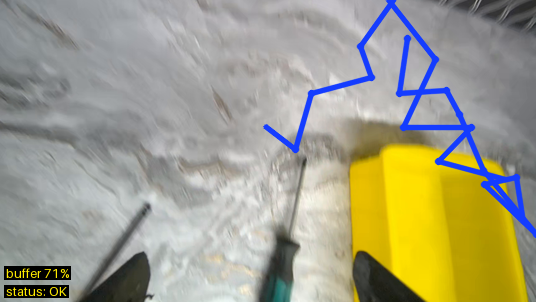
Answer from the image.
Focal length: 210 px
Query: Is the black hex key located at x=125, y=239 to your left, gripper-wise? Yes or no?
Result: Yes.
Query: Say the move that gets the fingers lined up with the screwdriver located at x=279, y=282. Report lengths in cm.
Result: right 2.9; down 13.9
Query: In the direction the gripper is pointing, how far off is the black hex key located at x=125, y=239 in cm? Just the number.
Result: 10.6
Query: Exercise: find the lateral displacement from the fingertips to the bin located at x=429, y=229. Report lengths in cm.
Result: right 26.1
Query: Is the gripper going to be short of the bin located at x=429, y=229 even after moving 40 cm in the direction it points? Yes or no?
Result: No.
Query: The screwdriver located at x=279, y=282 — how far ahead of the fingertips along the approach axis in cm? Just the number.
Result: 8.5
